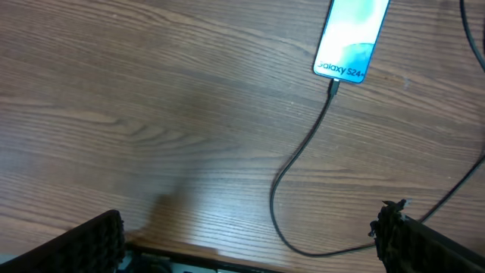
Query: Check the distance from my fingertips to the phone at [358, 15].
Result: 13.6in
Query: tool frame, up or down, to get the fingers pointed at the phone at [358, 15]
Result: up
